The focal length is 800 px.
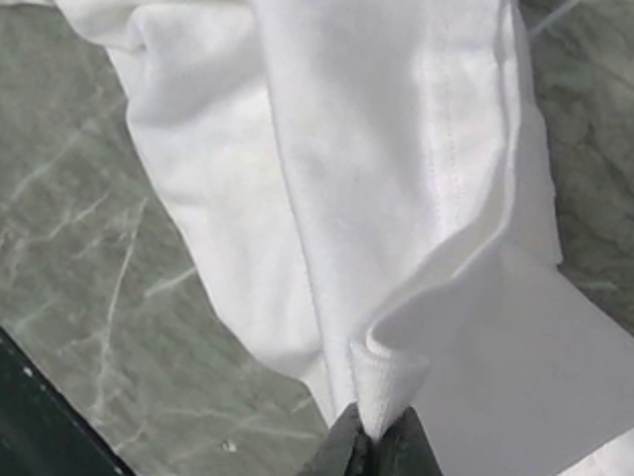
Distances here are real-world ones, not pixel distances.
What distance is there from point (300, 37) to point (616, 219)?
0.370 feet

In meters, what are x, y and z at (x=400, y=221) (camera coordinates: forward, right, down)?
(0.240, 0.025, -0.005)

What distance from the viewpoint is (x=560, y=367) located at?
0.193 m

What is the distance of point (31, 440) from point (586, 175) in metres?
0.369

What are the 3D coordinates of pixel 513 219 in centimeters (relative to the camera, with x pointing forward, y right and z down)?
(23.0, 5.7, -0.5)

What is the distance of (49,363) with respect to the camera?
0.452m

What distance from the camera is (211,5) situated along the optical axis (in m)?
0.285

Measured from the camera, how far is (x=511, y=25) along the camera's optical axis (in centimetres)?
23.2

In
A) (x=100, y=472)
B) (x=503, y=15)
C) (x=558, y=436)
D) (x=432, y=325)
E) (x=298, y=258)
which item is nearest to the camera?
(x=432, y=325)

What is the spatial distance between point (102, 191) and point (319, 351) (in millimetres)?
152

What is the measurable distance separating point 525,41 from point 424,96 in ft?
0.113

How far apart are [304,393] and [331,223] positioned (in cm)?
12.6

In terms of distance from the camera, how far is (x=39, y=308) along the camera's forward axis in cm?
44.5

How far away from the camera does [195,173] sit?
1.019 feet

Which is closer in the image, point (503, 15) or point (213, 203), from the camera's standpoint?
point (503, 15)

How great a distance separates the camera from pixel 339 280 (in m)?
0.241

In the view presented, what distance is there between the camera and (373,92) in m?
0.243

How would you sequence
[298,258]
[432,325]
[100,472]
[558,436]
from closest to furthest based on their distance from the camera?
[432,325]
[558,436]
[298,258]
[100,472]

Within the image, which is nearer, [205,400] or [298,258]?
[298,258]

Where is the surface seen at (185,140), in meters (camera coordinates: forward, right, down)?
(0.309, -0.048, -0.035)

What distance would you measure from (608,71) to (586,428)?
0.366ft

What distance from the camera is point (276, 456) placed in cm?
36.6
